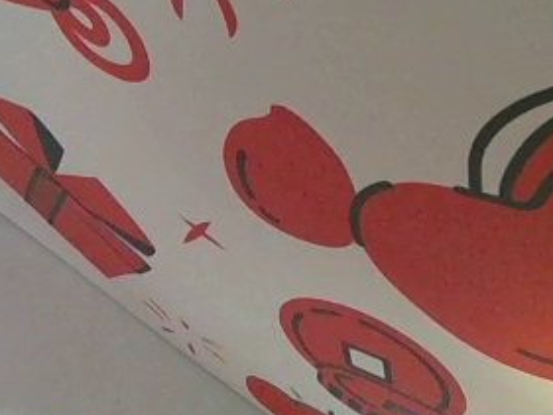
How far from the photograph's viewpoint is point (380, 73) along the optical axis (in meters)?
0.079

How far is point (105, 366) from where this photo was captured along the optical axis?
0.632 feet

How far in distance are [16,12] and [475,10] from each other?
73 millimetres

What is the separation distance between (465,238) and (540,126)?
0.077ft

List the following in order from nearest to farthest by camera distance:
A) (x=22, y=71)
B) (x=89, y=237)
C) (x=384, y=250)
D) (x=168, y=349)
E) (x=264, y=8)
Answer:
(x=264, y=8) < (x=384, y=250) < (x=22, y=71) < (x=89, y=237) < (x=168, y=349)

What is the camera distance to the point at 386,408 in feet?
0.481

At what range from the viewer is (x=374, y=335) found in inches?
4.98

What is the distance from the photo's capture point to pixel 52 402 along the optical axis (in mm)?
186

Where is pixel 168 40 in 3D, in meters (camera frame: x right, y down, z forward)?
(-0.013, -0.021, 0.096)

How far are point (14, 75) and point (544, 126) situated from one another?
91mm

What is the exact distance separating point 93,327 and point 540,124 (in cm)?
14.8

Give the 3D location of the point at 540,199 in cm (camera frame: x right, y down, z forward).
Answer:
(2.7, -0.1, 8.0)

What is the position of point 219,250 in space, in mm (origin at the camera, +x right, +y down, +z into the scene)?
(-10, 7, 136)

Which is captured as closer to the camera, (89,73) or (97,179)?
(89,73)

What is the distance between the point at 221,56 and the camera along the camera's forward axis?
9.2 centimetres

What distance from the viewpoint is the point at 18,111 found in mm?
140

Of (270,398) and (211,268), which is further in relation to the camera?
(270,398)

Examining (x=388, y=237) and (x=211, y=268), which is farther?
(x=211, y=268)

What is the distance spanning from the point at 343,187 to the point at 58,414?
117 millimetres

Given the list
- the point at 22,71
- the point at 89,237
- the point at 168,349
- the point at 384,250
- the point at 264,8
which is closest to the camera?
the point at 264,8

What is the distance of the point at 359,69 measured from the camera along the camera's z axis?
3.17 inches

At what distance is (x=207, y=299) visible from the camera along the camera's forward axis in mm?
158

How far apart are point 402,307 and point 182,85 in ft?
0.149
